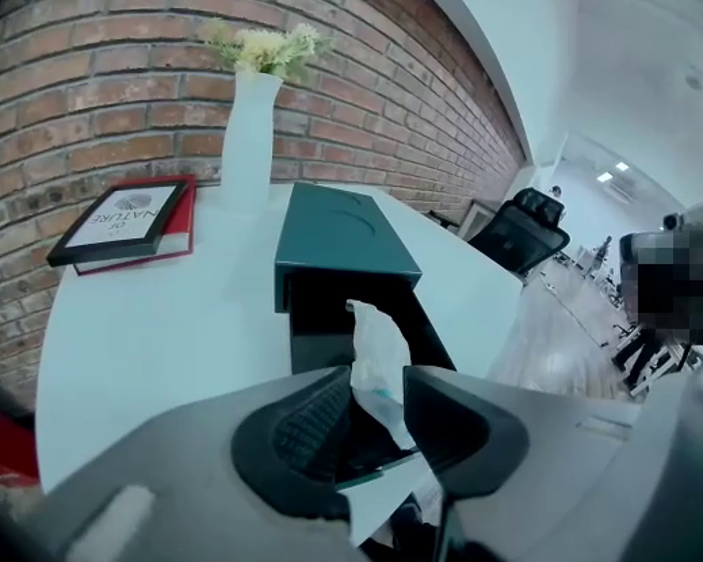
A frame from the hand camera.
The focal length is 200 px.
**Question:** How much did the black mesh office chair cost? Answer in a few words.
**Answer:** Can't tell from the photo.

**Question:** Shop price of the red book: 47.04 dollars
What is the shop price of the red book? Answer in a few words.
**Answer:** 47.04 dollars

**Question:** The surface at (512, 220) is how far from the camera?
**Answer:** Roughly 105.2 centimetres.

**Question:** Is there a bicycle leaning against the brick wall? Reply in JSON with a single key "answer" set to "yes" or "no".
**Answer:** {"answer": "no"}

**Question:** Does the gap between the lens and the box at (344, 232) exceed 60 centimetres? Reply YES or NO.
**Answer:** NO

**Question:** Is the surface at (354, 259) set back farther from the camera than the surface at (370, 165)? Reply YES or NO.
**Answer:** NO

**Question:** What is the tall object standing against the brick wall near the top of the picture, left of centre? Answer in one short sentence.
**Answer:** It is a white vase holding pale flowers.

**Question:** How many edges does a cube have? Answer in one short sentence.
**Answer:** A cube has twelve edges.

